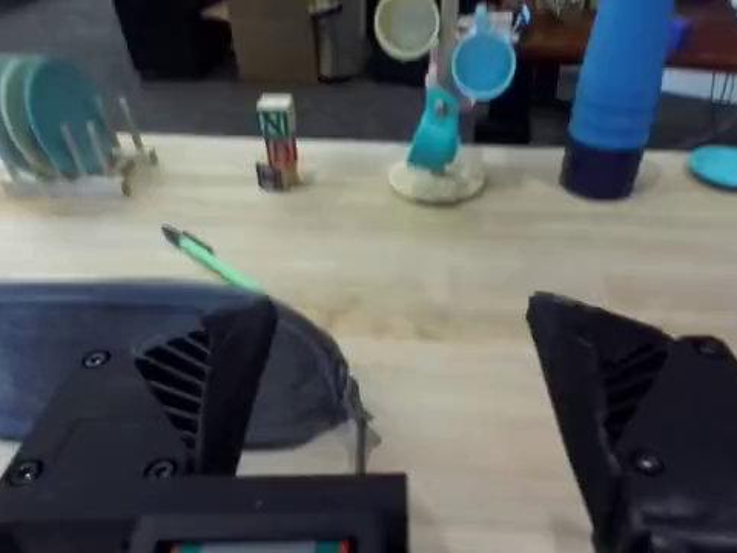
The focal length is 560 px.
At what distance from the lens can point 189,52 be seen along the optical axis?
10.468 feet

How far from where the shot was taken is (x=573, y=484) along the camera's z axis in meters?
0.317

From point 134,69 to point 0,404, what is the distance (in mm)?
3646

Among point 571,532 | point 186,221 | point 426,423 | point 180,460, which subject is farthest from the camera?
point 186,221

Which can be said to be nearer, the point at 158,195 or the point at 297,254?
the point at 297,254

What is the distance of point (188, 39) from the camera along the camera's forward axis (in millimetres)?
3138

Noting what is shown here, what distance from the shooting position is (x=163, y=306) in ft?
1.024

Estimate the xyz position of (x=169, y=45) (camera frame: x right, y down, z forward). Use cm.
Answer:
(-110.5, -129.1, 317.3)

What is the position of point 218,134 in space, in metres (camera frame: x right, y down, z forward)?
(-0.724, -0.691, 2.761)

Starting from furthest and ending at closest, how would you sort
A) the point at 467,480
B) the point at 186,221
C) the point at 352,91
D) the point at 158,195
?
1. the point at 352,91
2. the point at 158,195
3. the point at 186,221
4. the point at 467,480

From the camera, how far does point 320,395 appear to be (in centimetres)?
33.6

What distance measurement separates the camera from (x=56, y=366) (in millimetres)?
323

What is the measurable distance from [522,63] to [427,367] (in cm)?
117.8

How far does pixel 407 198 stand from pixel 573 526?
341 mm

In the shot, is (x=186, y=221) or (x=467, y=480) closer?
(x=467, y=480)

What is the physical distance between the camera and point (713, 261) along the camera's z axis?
46.4cm

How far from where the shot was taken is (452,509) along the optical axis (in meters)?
0.310

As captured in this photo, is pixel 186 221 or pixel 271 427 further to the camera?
pixel 186 221

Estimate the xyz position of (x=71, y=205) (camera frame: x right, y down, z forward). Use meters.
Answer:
(-0.295, -0.072, 0.575)

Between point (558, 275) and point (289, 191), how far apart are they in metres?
0.281

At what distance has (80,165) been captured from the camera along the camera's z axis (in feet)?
1.888

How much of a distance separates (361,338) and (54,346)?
0.193 meters

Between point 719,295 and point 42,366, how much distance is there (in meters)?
0.473
